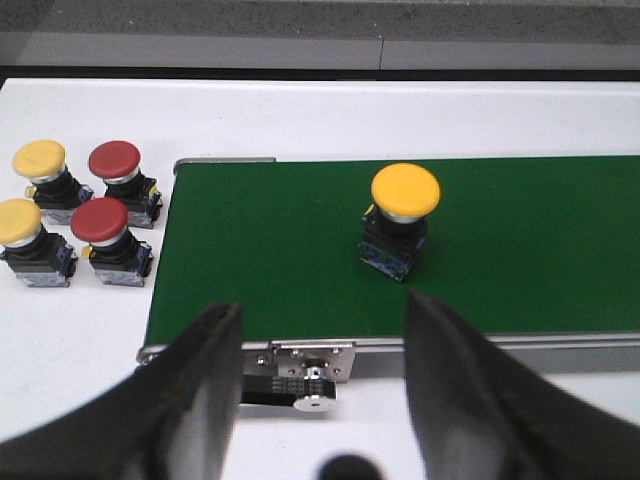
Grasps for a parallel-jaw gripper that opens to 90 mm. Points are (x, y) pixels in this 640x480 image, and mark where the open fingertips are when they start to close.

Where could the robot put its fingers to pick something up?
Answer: [[66, 223], [157, 263]]

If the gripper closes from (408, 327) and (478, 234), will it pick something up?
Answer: No

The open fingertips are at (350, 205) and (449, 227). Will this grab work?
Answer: Yes

